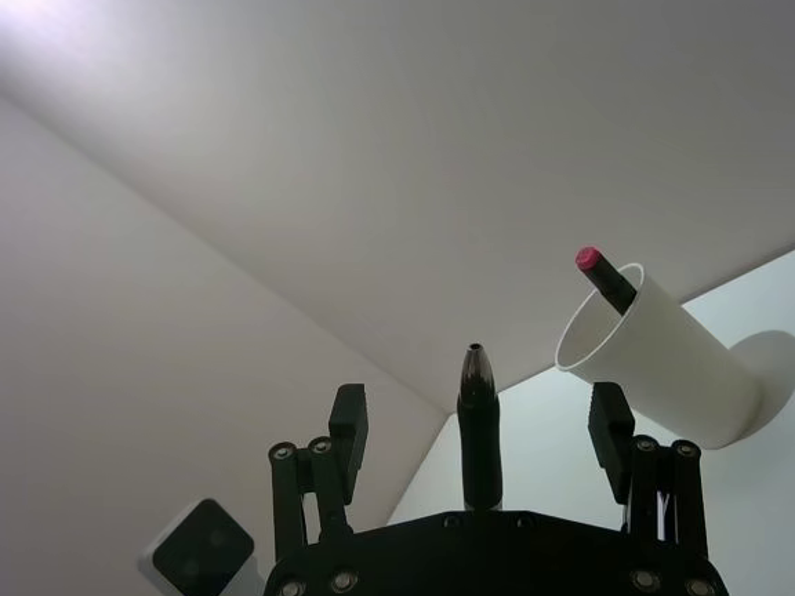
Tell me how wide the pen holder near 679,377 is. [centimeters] Around 6.8 centimeters
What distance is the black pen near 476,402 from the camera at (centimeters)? Around 14.5 centimeters
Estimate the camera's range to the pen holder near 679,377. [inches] Around 12.9 inches
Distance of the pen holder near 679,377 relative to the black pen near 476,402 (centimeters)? Around 22.8 centimeters
